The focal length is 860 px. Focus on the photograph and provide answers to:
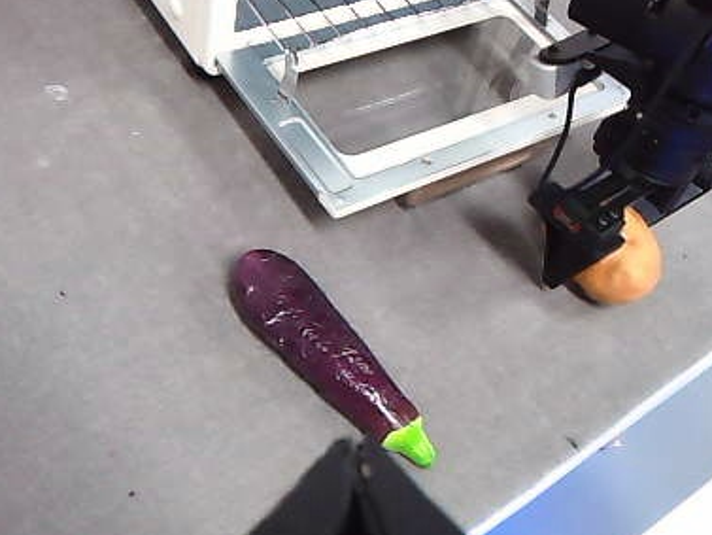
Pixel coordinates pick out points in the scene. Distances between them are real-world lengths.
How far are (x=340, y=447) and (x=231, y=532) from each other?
35.8 cm

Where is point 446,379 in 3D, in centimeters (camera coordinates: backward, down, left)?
(-53.9, 7.1, -5.7)

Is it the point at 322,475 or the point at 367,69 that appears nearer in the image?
the point at 322,475

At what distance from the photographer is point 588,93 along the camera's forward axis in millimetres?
657

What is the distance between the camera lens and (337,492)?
4.23 inches

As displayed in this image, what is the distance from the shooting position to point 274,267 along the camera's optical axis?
0.519m

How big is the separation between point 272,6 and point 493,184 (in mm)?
213

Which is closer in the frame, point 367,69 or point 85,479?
point 85,479

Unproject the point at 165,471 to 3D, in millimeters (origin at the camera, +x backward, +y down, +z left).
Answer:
(-467, 112, 104)

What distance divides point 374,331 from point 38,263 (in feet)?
0.695

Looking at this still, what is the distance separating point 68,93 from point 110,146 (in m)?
0.056

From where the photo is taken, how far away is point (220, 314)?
0.531m

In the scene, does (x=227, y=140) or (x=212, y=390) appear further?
(x=227, y=140)

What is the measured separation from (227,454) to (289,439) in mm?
37

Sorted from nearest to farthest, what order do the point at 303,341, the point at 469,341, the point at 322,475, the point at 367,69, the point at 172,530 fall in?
the point at 322,475 → the point at 172,530 → the point at 303,341 → the point at 469,341 → the point at 367,69

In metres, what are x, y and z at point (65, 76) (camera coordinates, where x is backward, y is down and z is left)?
(-0.618, -0.136, 0.207)

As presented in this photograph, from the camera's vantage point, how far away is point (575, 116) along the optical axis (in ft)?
2.097

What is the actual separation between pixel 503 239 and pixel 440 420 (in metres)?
0.158

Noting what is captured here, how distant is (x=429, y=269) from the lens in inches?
23.11

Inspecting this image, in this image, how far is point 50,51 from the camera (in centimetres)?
62.8

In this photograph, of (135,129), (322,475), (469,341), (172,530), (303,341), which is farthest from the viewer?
(135,129)

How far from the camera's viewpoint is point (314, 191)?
0.605 m

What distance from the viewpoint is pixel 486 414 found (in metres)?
0.531
